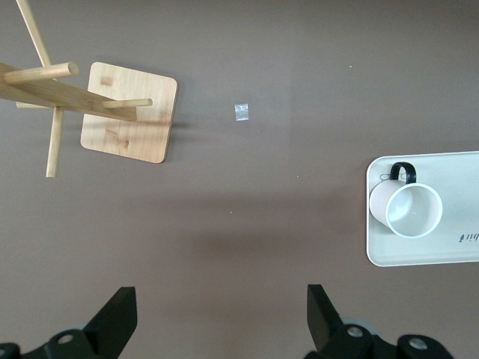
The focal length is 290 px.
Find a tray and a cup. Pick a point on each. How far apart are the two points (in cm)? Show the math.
Tray: pixel (450, 172), depth ≈ 55.2 cm
Cup: pixel (408, 207), depth ≈ 56.2 cm
Gap across the image ≈ 10.2 cm
Depth gap = 56.2 - 55.2 = 1.0 cm
Distance = √(gap across the image² + depth gap²) = √(10.2² + 1.0²) = 10.2 cm
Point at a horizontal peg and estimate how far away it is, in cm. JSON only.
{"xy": [62, 70], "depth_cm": 21.2}
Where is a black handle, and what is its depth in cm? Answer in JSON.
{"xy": [409, 168], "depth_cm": 48.5}
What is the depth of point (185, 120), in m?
0.541
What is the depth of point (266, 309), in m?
0.590
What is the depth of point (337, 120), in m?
0.540
